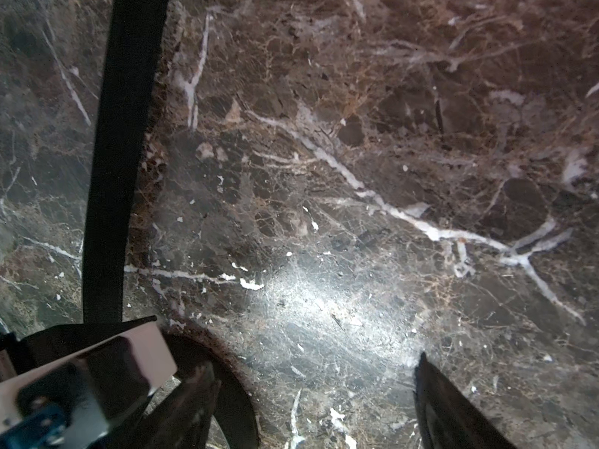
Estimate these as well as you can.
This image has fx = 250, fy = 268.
the surface at <39, 175> depth value	11.0 in
camera range to the surface at <211, 282>	8.6 in
camera-nearest of the surface at <70, 115> and the surface at <19, 309>	The surface at <70, 115>
